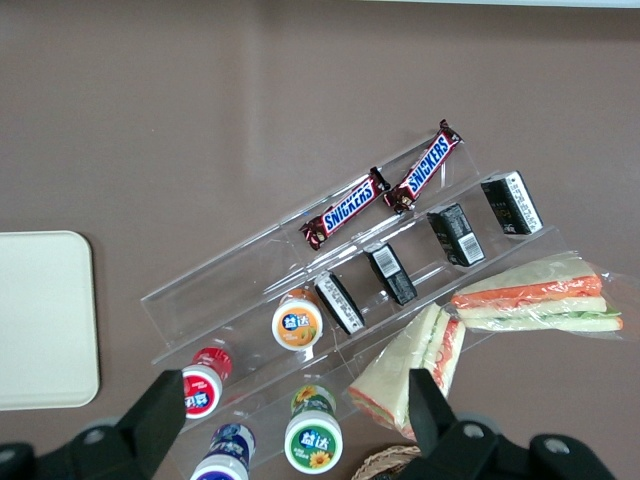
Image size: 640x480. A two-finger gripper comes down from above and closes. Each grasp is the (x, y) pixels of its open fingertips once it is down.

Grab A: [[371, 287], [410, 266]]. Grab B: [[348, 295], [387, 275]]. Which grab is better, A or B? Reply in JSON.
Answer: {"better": "A", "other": "finger_hits_object"}

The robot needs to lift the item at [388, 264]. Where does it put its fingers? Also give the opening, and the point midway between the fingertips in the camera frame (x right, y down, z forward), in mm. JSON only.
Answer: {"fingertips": [[370, 281], [405, 260]], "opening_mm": 51, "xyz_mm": [78, 37, 472]}

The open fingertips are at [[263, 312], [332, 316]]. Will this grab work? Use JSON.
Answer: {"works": true}

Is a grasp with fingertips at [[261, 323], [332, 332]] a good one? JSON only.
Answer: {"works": true}

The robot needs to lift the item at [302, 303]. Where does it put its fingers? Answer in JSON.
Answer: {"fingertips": [[266, 312], [330, 324]]}

